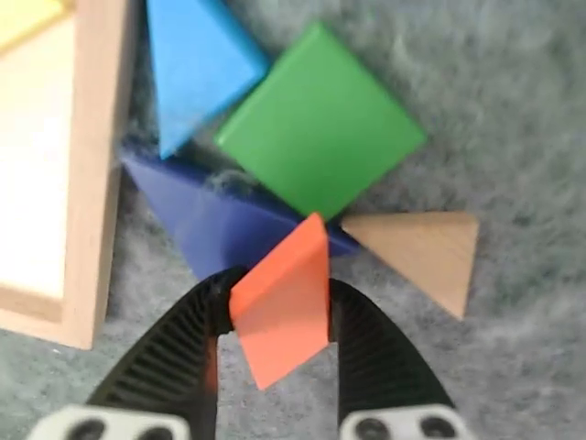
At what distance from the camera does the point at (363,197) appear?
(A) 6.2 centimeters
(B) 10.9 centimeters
B

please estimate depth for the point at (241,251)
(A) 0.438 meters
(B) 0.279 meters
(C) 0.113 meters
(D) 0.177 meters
C

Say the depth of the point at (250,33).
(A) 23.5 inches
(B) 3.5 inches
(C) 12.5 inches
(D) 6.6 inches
B

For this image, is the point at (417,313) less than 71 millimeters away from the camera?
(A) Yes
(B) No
B

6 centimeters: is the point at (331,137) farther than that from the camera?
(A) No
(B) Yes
B

